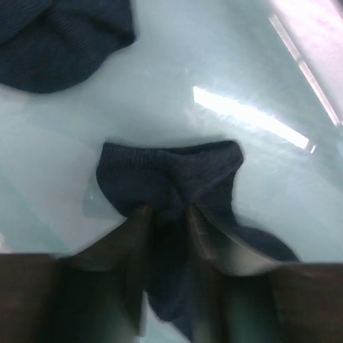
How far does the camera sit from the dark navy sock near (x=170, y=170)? That's 130 mm.
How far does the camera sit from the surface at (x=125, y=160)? That's 134 mm.
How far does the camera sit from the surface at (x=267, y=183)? That's 149 mm.
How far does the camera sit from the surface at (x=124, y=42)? That's 126 mm.
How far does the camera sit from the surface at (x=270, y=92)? That's 137 mm.
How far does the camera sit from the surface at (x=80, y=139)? That's 142 mm.
